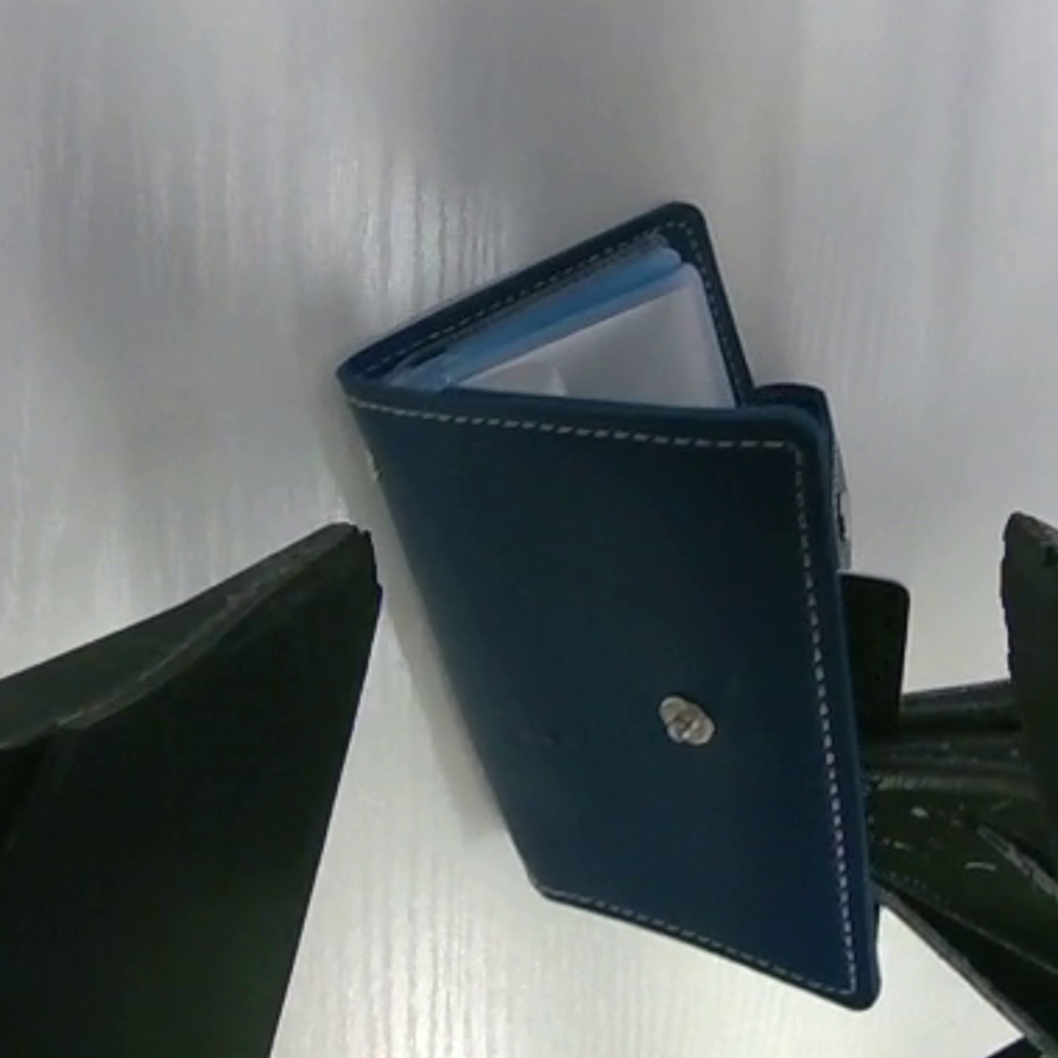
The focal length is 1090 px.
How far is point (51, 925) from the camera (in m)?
0.074
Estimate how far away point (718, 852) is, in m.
0.171
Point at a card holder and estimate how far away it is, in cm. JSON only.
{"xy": [626, 562], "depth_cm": 15.1}
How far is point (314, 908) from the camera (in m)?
0.193
